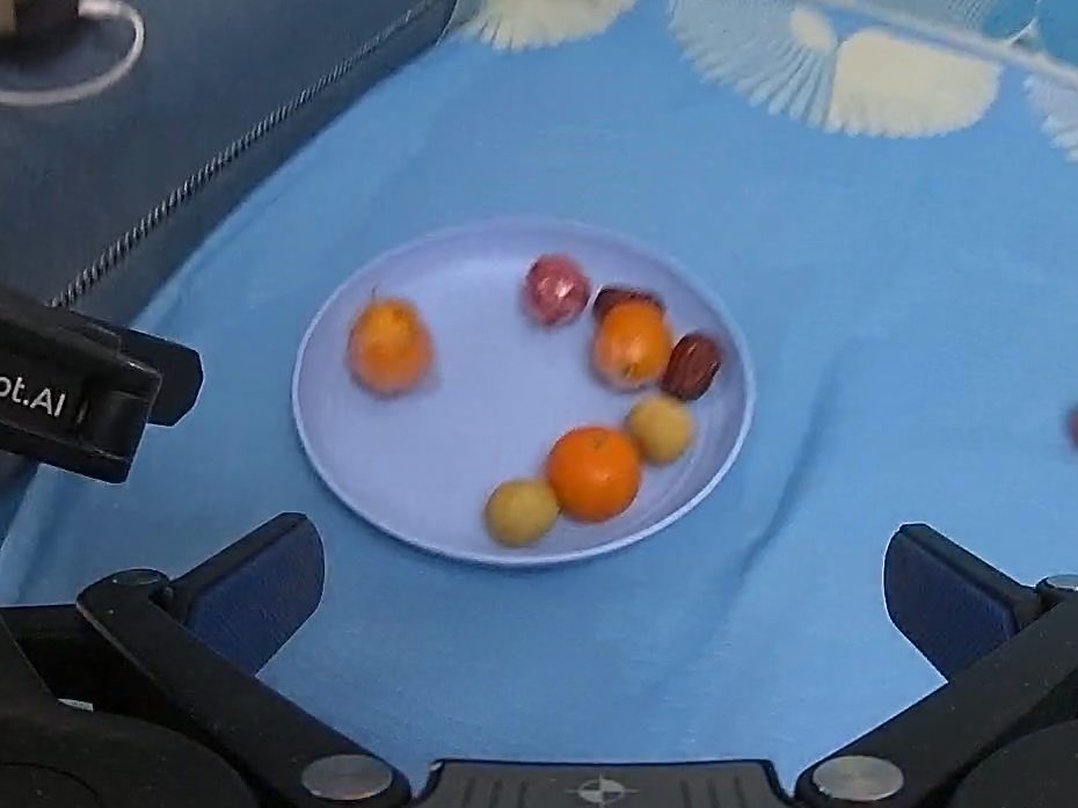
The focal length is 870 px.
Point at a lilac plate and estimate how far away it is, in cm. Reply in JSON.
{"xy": [415, 464], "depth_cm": 36.2}
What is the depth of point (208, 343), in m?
0.400
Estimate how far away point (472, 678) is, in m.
0.295
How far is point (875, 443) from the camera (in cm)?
38.6
